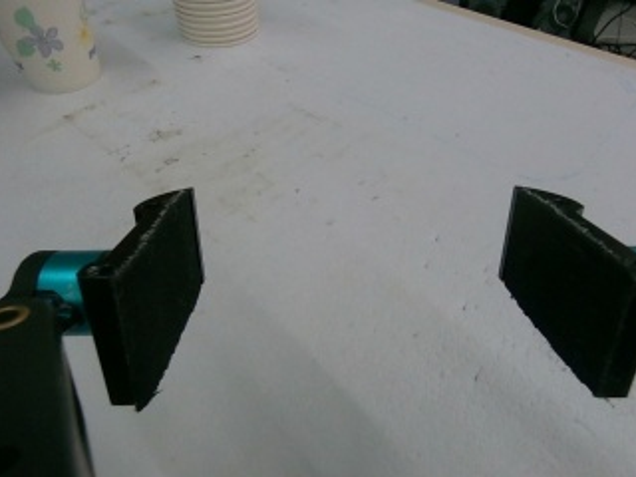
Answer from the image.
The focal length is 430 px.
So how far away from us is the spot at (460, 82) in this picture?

338 mm

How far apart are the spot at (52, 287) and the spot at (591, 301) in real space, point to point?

100 mm

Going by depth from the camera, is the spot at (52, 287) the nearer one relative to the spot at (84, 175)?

Yes

